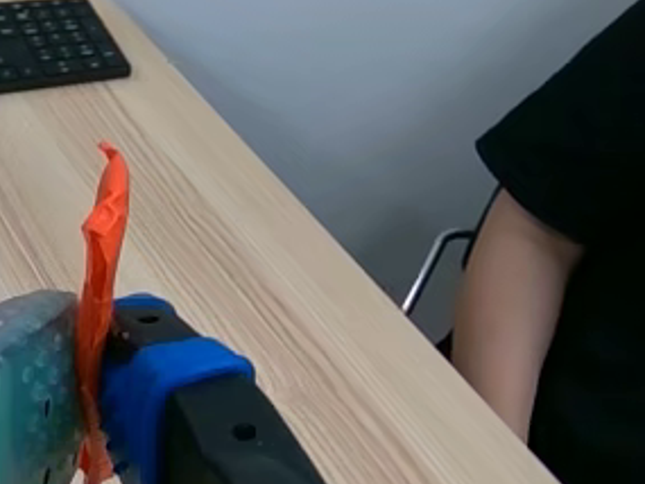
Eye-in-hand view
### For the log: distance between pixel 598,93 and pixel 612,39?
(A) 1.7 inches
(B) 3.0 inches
A

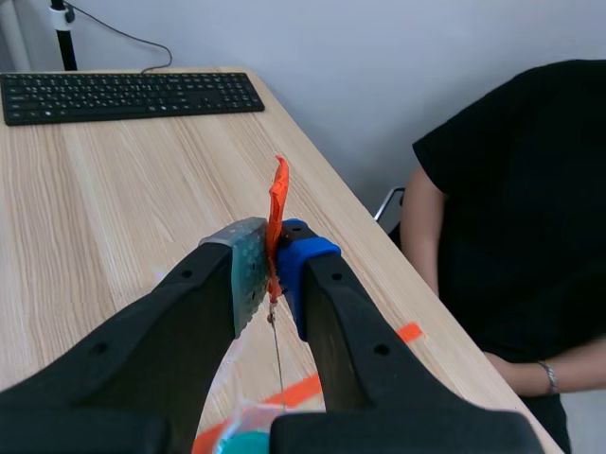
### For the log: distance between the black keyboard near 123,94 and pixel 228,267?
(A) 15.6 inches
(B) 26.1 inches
B

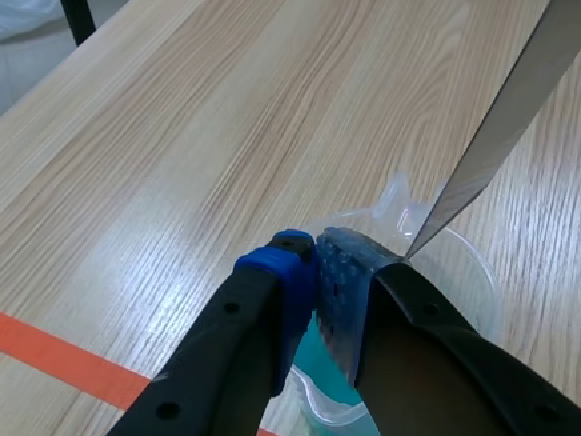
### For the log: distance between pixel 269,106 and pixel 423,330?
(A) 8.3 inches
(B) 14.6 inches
B

